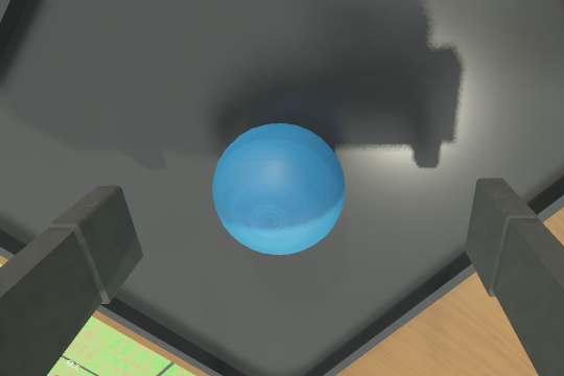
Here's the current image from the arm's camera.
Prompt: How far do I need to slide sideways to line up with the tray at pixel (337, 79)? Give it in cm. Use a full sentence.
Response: Seen from the wrist camera, the tray at pixel (337, 79) is offset from the fingertips by 1.0 centimetres right.

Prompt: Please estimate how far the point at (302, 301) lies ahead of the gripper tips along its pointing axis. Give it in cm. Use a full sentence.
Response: The fingertips would draw even with the point at (302, 301) after a forward move of 4.1 centimetres.

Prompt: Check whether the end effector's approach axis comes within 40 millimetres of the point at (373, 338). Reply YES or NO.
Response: NO.

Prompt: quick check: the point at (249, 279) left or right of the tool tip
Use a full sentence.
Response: With the gripper as reference, the point at (249, 279) sits to the left.

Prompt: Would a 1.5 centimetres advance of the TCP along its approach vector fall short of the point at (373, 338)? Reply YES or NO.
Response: YES.

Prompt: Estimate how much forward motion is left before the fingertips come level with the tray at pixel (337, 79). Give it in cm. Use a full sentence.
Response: Moving straight along its axis, the tool tip reaches the level of the tray at pixel (337, 79) after 4.4 centimetres.

